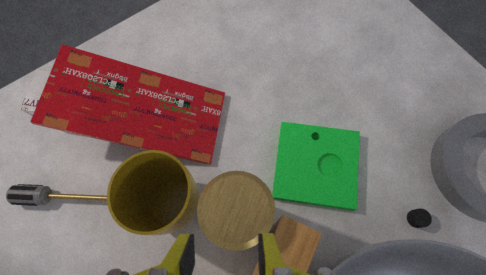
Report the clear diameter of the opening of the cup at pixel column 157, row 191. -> 6.6 centimeters
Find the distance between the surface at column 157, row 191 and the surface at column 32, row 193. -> 13.1 centimeters
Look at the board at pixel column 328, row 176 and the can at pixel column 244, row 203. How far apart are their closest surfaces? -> 1.2 centimeters
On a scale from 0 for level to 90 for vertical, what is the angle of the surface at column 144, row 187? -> 80°
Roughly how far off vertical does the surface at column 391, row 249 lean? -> 22°
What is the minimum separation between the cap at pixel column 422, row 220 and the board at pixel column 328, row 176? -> 5.5 centimeters
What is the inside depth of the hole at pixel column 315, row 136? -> 1.0 centimeters
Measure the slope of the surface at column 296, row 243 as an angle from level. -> 0°
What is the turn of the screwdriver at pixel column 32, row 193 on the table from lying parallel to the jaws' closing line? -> 3°
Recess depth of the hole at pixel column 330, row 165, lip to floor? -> 0.4 centimeters
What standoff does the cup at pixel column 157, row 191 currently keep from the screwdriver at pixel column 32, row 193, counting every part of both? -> 2.5 centimeters
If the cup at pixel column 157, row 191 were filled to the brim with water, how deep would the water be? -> 8.2 centimeters
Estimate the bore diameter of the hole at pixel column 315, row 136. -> 1.0 centimeters
